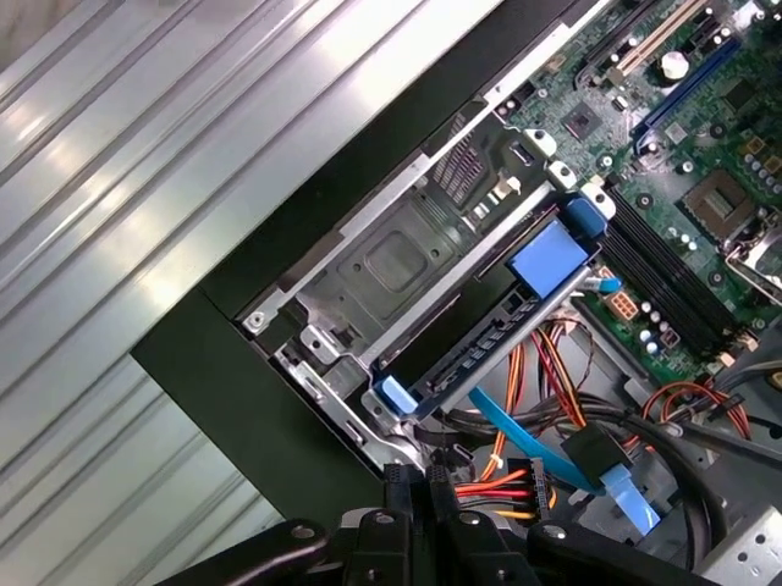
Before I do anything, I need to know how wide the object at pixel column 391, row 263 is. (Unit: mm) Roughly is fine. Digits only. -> 86
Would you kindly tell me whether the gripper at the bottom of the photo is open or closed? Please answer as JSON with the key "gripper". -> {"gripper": "closed"}
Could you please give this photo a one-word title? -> Computer
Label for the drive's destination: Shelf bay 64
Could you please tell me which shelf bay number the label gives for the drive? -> The label gives shelf bay 64 for the drive.
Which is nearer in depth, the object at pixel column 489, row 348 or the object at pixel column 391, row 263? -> object at pixel column 489, row 348
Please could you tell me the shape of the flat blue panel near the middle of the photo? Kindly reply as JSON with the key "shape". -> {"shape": "rectangular"}
